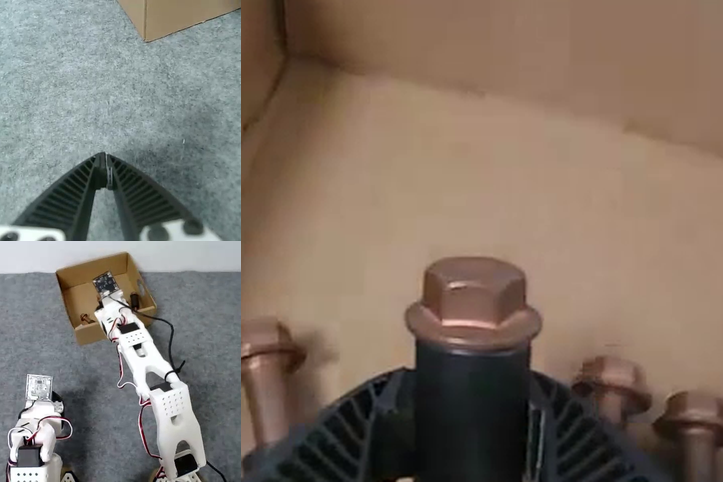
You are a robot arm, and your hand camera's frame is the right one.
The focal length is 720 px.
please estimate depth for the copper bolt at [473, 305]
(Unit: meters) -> The copper bolt at [473, 305] sits about 0.112 meters away.
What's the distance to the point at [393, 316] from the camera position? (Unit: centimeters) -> Depth: 19.5 centimeters.
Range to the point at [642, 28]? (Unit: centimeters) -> Around 21.6 centimeters.
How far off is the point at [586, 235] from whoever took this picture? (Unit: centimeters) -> 22.1 centimeters from the camera.
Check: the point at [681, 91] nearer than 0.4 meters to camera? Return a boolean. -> True
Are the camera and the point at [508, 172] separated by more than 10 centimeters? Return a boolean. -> True
